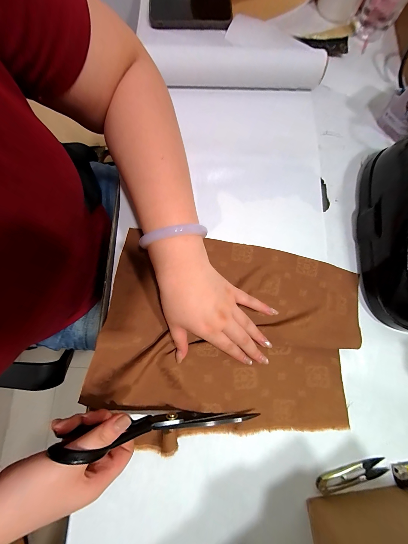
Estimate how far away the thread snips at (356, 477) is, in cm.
26.6
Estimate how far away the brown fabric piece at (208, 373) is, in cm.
29.1
